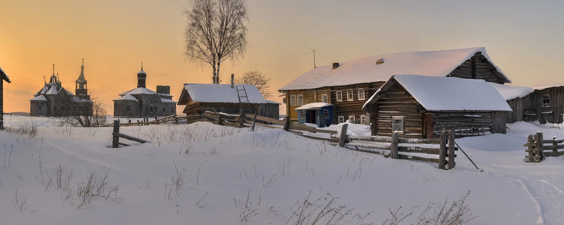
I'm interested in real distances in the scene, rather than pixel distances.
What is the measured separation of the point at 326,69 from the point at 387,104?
20.4 meters

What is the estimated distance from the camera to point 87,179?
6877 mm

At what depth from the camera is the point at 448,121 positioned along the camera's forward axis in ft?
71.3

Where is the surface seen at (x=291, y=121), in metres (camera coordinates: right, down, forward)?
(1.12, 1.01, 43.77)

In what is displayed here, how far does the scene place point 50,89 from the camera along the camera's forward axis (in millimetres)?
61445

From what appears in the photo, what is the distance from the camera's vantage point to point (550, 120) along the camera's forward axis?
29232mm

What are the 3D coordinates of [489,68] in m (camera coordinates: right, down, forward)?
(18.73, -4.02, 33.31)

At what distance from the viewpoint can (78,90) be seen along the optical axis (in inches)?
2889

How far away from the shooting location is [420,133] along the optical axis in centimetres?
2151

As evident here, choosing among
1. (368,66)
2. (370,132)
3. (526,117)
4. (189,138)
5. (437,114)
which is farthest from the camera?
(368,66)

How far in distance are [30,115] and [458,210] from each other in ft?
224

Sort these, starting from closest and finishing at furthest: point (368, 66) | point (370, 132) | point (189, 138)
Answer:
point (189, 138) → point (370, 132) → point (368, 66)

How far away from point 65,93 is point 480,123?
36.9m

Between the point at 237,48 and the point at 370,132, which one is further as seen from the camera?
the point at 237,48

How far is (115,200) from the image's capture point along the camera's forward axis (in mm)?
5942

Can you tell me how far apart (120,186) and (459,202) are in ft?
20.5

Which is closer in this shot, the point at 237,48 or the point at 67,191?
the point at 67,191

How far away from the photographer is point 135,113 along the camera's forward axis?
60.3 metres

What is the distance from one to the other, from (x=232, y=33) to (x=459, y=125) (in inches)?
792

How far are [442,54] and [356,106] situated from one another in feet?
31.2

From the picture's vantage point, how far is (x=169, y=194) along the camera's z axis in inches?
246

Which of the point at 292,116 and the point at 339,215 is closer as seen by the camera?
the point at 339,215

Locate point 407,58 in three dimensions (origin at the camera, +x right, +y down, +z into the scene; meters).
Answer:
(12.22, -5.25, 36.24)
